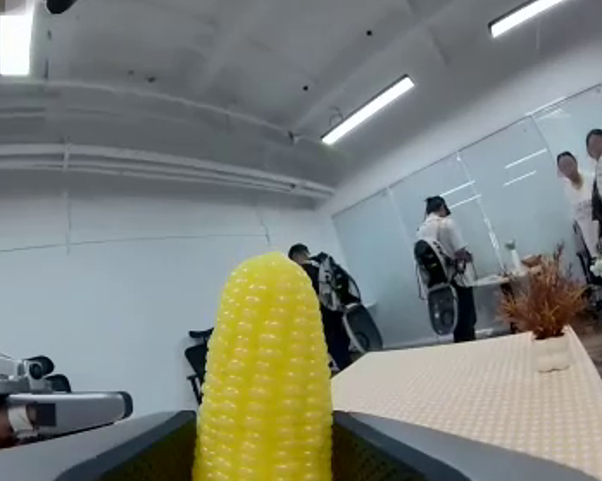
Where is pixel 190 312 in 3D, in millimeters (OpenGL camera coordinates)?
(-1113, -723, -2402)

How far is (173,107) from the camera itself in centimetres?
265.4

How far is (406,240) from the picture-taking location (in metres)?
3.776

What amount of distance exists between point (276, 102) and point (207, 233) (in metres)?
2.077

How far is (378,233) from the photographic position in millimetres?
4061

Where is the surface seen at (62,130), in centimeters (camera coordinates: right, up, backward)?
(-237.7, 125.2, -197.2)

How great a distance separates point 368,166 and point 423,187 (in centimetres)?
94.9

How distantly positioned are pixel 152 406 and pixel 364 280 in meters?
3.461

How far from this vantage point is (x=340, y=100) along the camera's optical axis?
143.73 inches

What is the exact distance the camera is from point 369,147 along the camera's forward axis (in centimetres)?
412.6

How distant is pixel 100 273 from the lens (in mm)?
1922

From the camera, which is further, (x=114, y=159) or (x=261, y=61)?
(x=261, y=61)

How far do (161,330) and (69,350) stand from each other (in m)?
0.843

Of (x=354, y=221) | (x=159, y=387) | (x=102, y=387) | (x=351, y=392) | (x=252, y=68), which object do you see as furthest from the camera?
(x=354, y=221)

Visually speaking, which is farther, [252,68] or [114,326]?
[252,68]

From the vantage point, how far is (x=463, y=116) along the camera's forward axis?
3203 millimetres

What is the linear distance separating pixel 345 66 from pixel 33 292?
4110 millimetres

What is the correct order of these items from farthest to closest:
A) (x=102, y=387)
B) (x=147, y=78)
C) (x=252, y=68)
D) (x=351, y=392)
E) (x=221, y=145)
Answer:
(x=221, y=145) > (x=252, y=68) > (x=147, y=78) > (x=102, y=387) > (x=351, y=392)

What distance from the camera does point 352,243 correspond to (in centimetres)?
435.4

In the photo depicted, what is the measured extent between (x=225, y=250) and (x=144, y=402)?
1865 millimetres

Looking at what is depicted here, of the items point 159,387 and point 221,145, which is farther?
point 221,145

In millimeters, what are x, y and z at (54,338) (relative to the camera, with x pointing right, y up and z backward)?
(-1970, -738, -1434)

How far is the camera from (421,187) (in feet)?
11.913
